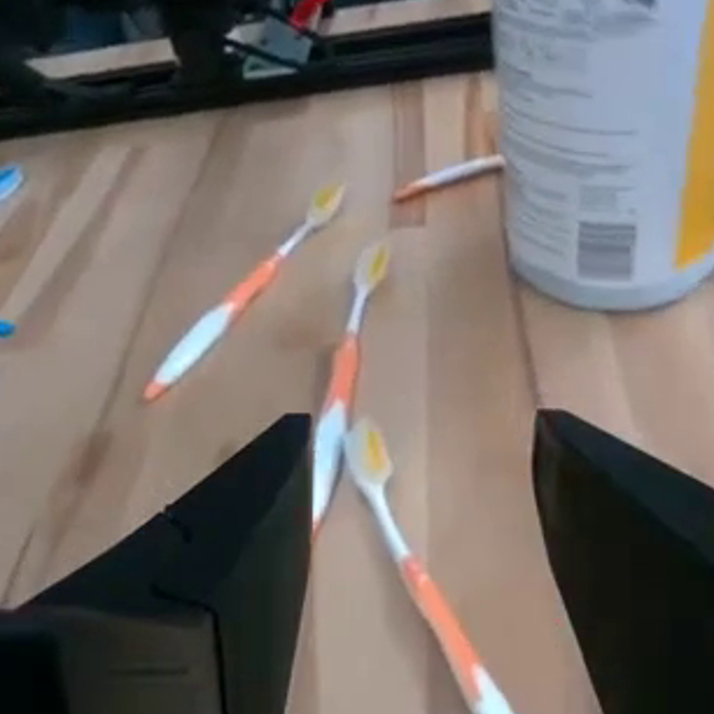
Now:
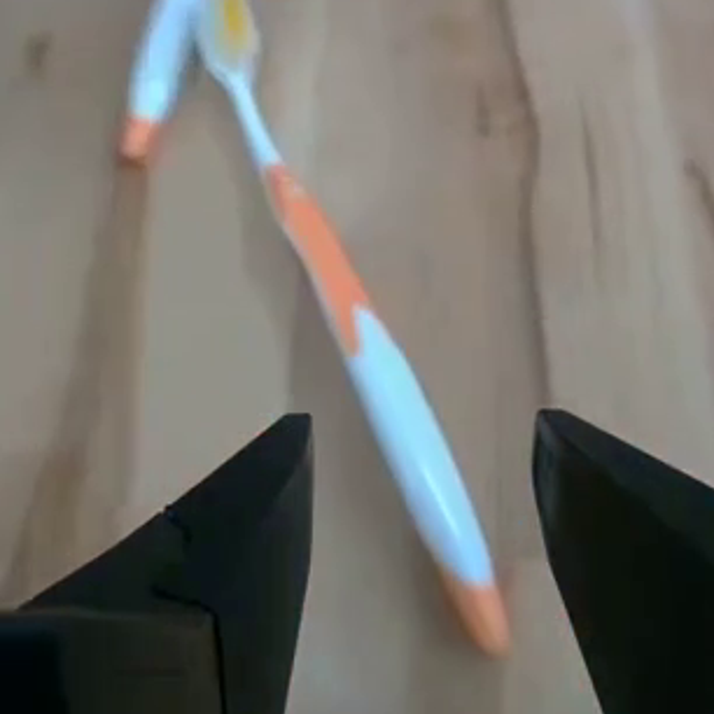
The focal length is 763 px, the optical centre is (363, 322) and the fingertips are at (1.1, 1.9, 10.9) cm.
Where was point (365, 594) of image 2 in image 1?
out of view
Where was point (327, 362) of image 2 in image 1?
[453, 705]
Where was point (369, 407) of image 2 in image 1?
out of view
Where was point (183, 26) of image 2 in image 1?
[335, 451]
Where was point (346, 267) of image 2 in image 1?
[460, 632]
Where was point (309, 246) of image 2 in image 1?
[438, 621]
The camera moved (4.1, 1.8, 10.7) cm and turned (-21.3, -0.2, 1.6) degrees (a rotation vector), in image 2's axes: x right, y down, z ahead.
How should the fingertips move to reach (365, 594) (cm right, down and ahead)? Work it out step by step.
Match in image 1: out of view, so can't triangulate
Estimated depth ≈ 14.9 cm
Right of the camera = (x − centre x) × depth ÷ focal length = (365 − 363) × 14.9 ÷ 763 = 0.0 cm
Down from the camera = (y − centre y) × depth ÷ focal length = (594 − 322) × 14.9 ÷ 763 = 5.3 cm
From the fingertips = (right, down, depth) − fingertips = (0.0, 5.3, 14.9) − (1.1, 1.9, 10.9) = (-1.1, 3.4, 4.0) cm
Would closing now pinch that exact spot? no
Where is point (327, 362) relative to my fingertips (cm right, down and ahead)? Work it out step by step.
Match in image 1: (453, 705)
Lens distortion: small
Corrected for the turn = (453, 705) rotated by (21.3, 0.2, -1.6) degrees = (452, 391)
Parallax in x = 452 − 327 = 125 px
Pixels from centre = 452 − 363 = 89 px
Depth = (focal length × move right − pixels from centre × move ahead) ÷ parallax = (763 × 4.1 − 89 × 10.7) ÷ 125 = (3128.3 − 952.3) ÷ 125 = 2176 ÷ 125 = 17.4 cm
Right of the camera = (x − centre x) × depth ÷ focal length = (327 − 363) × 17.4 ÷ 763 = -0.8 cm
Down from the camera = (y − centre y) × depth ÷ focal length = (362 − 322) × 17.4 ÷ 763 = 0.9 cm
From the fingertips = (right, down, depth) − fingertips = (-0.8, 0.9, 17.4) − (1.1, 1.9, 10.9) = (-1.9, -1.0, 6.5) cm
Would closing now pinch that exact spot? no
